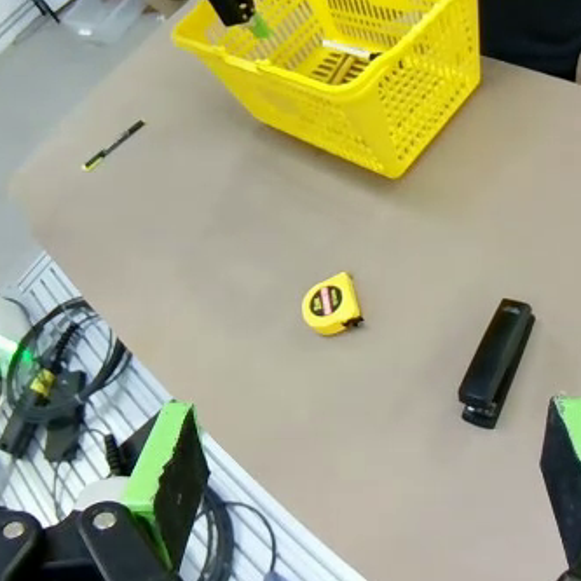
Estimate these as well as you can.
**Question:** gripper aperture needed for the tape measure at (332, 309) (mm)? Tell me briefly.
**Answer:** The tape measure at (332, 309) has a width of 58 mm.

**Question:** For this image, determine the depth of the tape measure at (332, 309). Measure in mm. Answer in a sentence.
**Answer:** The distance between the lens and the tape measure at (332, 309) is 660 mm.

**Question:** Is the black stapler at (491, 374) farther from the camera than the yellow lattice plastic basket at (358, 44), or is it the other way around? Answer in a sentence.
**Answer:** Comparing the yellow lattice plastic basket at (358, 44) and the black stapler at (491, 374), the more distant object is the yellow lattice plastic basket.

